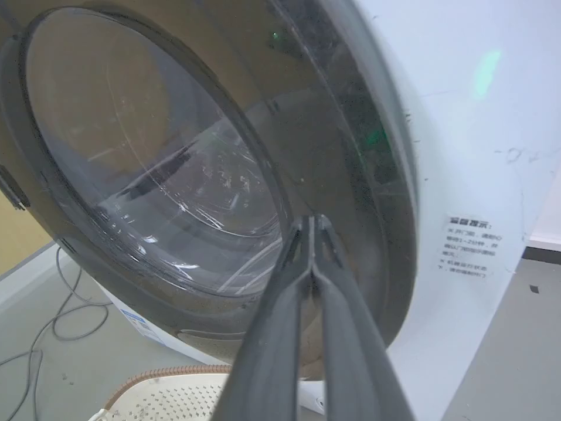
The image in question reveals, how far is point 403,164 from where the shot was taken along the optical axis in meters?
0.133

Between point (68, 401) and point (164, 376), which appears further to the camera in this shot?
point (68, 401)

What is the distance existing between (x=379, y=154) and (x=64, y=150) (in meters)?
0.373

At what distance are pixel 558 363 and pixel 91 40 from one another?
85.5 centimetres

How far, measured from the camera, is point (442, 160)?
150 mm

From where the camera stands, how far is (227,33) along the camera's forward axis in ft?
0.445

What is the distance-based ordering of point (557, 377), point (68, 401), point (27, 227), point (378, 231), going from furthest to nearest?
point (27, 227) → point (68, 401) → point (557, 377) → point (378, 231)

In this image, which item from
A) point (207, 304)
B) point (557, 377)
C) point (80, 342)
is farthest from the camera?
point (80, 342)

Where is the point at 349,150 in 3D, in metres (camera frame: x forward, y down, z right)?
(0.136, -0.029, 0.033)

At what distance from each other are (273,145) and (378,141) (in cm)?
5.5

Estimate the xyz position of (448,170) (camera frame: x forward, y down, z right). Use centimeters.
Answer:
(15.1, -2.2, 9.3)

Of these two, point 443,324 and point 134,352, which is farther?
point 134,352

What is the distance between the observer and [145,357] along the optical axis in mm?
682

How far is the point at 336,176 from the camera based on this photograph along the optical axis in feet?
0.481

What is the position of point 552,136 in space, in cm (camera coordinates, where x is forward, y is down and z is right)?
(11.9, -3.5, 12.7)

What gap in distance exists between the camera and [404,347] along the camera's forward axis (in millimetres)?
264

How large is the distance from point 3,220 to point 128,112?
0.889 meters

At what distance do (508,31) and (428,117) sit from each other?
0.153 ft

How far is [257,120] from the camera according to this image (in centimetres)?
15.2

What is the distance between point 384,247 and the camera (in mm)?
156

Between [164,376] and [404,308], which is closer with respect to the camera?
[404,308]

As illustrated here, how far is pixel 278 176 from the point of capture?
166mm

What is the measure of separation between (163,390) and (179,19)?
0.559 meters
